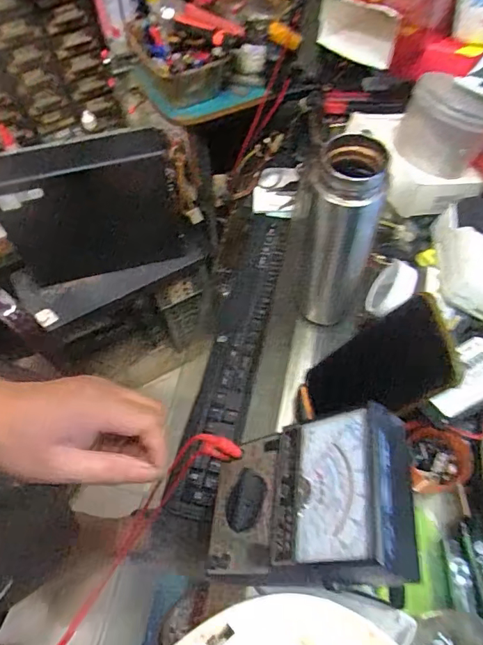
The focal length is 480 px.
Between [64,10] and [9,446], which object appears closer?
[9,446]

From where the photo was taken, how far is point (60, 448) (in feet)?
1.076

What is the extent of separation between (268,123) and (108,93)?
14.98 inches

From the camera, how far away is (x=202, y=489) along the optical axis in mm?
561

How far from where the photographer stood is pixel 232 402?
2.029 ft

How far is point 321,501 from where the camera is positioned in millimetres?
343

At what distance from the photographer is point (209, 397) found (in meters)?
0.641

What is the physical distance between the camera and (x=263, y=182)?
844mm

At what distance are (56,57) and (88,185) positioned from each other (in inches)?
9.14

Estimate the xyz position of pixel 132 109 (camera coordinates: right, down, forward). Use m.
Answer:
(-0.215, -0.420, 0.948)

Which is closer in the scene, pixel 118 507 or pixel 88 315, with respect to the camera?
pixel 88 315

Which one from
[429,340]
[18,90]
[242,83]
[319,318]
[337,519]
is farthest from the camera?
[18,90]

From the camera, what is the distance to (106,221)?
97.6 cm

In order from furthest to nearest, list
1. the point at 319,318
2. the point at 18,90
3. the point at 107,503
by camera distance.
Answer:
1. the point at 107,503
2. the point at 18,90
3. the point at 319,318

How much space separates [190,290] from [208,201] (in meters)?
0.283

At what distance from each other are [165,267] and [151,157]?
0.266m

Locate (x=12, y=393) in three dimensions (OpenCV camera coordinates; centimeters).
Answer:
(-16.3, 5.1, 34.3)

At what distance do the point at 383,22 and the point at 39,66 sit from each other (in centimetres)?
66.7

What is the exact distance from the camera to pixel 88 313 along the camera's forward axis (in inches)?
40.14

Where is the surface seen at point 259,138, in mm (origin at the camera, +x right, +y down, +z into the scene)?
(30, -301, 786)

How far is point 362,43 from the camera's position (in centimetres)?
53.5

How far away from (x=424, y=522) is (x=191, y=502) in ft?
0.826
